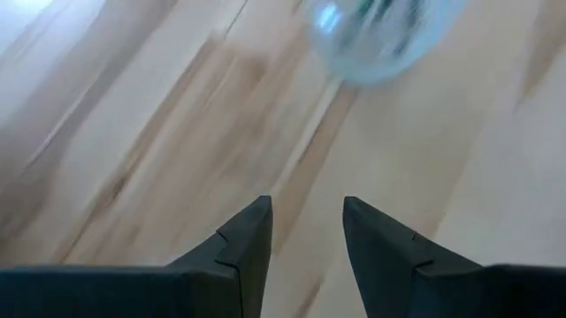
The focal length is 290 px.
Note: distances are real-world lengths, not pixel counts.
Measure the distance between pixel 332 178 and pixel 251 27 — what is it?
112mm

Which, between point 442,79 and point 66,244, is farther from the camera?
point 442,79

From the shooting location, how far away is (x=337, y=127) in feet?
0.584

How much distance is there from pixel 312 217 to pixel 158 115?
11.2cm

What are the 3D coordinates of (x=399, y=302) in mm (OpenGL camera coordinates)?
(27, -33, -66)

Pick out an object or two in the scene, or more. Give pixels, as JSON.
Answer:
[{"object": "blurred glass vase", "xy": [380, 35]}]

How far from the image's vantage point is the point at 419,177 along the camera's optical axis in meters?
0.174

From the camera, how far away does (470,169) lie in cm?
17.6

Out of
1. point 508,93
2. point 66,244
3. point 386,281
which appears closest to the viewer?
point 386,281

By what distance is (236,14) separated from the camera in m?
0.190

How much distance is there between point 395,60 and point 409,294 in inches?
6.49

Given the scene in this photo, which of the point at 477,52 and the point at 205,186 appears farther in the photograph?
the point at 477,52

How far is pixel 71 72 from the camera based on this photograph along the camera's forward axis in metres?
0.177

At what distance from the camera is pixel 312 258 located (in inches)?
6.41

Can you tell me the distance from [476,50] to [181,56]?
196mm

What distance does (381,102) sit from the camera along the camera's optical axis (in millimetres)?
182

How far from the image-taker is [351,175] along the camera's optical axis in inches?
6.80

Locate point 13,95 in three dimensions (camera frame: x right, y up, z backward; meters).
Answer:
(-0.165, 0.040, -0.173)
